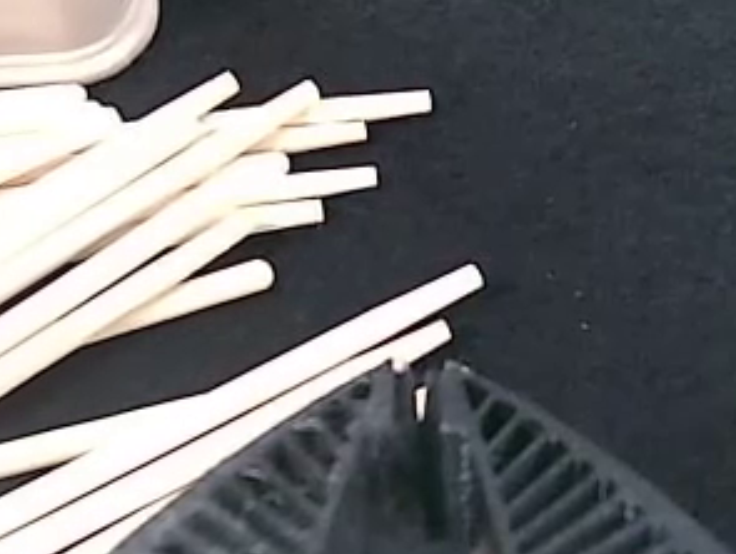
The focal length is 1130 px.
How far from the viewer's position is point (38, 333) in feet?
0.668

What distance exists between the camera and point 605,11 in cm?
23.7

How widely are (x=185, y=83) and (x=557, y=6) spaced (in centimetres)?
8.0

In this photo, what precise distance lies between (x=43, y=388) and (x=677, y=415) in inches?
4.36

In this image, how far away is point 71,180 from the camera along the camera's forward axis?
214 millimetres

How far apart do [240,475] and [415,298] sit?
94mm

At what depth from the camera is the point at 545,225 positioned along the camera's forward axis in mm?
215

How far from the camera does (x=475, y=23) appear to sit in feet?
0.776

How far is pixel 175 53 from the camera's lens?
0.779ft

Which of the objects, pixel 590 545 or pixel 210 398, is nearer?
pixel 590 545

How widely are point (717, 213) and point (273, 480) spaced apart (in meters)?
0.130

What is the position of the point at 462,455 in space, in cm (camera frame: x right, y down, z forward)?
(1.0, 1.8, 11.7)

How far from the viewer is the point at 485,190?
0.219 metres

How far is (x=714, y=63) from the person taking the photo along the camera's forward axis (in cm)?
22.9

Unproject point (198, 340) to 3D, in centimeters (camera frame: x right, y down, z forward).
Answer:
(-3.0, 1.1, 20.9)

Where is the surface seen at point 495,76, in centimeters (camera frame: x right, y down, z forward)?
(2.6, -4.1, 23.1)

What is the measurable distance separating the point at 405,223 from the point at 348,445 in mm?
102

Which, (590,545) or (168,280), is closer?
(590,545)

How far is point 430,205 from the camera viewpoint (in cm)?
21.8

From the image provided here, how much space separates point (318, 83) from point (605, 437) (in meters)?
0.092
